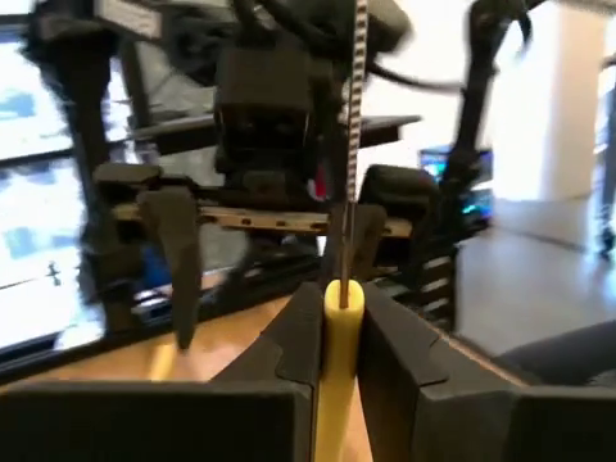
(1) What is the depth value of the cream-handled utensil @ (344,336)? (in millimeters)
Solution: 91
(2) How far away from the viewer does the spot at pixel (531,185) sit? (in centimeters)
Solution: 317.2
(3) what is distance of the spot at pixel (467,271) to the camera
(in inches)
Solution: 90.0
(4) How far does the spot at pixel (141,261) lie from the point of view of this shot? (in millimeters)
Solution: 558
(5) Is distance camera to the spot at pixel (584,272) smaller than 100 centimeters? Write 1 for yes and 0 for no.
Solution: 0
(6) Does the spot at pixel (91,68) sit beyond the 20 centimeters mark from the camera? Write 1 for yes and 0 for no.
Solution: 1
